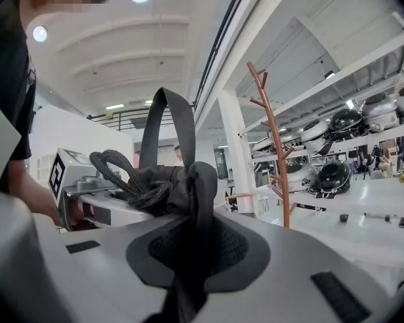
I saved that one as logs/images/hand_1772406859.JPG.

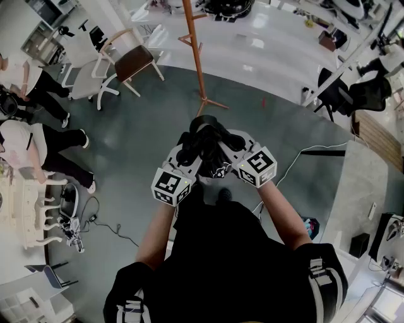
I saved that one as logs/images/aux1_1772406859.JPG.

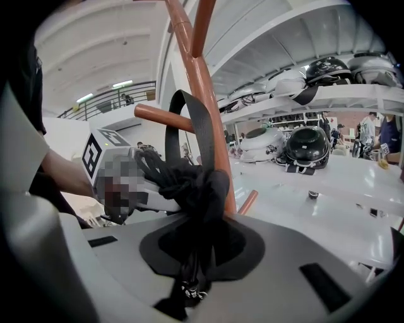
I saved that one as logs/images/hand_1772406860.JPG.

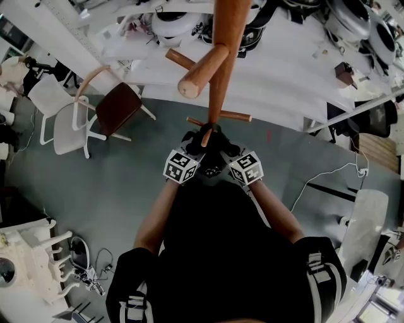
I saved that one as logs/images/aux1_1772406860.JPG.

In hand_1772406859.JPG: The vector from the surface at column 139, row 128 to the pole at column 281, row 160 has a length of 4.49 meters.
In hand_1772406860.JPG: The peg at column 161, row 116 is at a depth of 0.11 meters.
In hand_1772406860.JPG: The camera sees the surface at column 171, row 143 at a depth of 0.15 meters.
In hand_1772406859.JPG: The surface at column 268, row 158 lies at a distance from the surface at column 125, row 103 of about 7.51 meters.
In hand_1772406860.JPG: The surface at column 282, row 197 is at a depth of 0.77 meters.
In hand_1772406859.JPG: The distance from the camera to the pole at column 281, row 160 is 0.51 meters.
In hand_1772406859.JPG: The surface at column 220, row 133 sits 4.70 meters from the camera.
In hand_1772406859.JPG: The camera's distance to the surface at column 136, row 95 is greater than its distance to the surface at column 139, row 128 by 1.37 meters.
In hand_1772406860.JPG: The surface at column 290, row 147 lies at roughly 0.53 meters from the camera.
